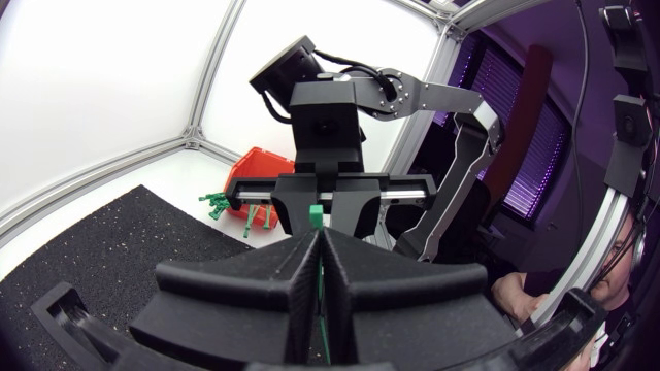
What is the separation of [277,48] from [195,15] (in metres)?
0.299

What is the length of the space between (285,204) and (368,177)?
6.0cm

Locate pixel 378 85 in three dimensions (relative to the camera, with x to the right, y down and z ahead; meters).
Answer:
(0.058, -0.082, 0.216)

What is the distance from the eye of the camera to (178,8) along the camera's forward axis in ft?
1.418

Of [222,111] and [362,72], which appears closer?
[362,72]

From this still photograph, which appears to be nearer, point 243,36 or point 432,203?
point 432,203

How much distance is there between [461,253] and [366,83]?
4.960 ft

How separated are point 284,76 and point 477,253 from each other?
172.9 centimetres

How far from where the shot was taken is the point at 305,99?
0.467ft

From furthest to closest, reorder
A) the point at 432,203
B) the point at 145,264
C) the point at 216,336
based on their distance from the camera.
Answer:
the point at 145,264 > the point at 432,203 > the point at 216,336

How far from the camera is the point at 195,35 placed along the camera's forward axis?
56.8 cm

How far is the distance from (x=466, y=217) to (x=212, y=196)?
4.398ft

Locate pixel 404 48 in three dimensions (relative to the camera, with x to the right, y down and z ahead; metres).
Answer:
(0.277, -0.392, 0.663)

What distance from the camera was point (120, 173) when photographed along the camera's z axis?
1.431 feet

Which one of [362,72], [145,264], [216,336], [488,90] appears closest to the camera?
[216,336]

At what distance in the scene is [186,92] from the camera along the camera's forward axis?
0.669 metres

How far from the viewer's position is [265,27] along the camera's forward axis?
67.7cm

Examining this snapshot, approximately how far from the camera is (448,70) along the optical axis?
63.9 centimetres

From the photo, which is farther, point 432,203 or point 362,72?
point 362,72

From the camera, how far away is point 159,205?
0.420m

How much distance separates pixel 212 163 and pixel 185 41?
41.6 cm

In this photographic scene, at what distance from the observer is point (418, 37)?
646mm

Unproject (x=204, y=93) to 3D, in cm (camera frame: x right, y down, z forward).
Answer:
(-41.1, -26.6, 73.0)
